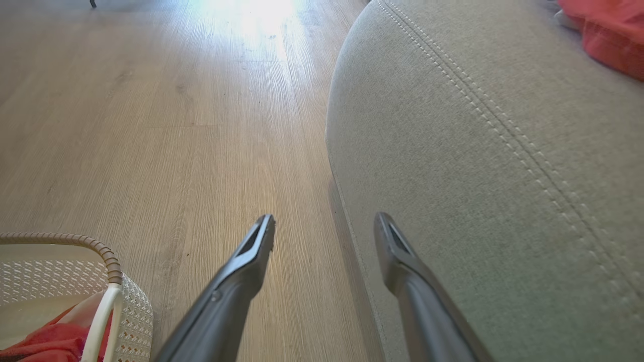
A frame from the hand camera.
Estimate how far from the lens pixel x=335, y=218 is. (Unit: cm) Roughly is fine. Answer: That's 46 centimetres.
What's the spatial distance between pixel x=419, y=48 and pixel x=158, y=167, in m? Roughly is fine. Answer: About 0.51 metres, straight-line.
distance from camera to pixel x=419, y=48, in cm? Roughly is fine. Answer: Approximately 19 centimetres.
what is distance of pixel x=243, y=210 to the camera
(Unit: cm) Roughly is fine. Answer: It's roughly 45 centimetres from the lens.
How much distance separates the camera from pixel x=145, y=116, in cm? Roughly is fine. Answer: The camera is 58 centimetres from pixel x=145, y=116.
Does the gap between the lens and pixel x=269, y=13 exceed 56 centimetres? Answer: Yes.
